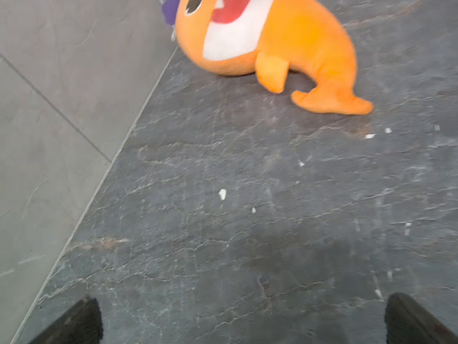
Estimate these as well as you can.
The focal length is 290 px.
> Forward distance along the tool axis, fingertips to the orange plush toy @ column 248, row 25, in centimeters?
23.8 cm.
